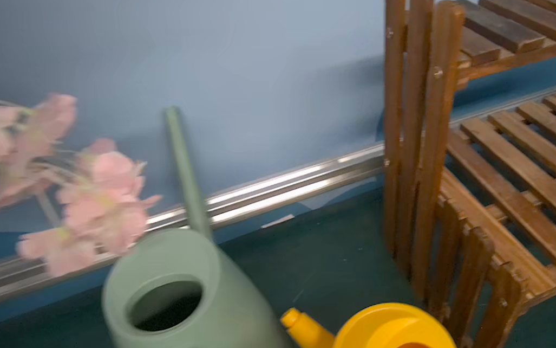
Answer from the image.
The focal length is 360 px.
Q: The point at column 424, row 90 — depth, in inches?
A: 10.7 inches
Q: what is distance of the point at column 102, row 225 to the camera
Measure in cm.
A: 22.4 centimetres
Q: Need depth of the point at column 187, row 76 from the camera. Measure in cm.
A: 41.6 centimetres
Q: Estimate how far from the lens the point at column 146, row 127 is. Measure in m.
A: 0.434 metres
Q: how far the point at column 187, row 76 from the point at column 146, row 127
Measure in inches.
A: 2.7 inches
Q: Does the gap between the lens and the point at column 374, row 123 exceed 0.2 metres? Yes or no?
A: Yes
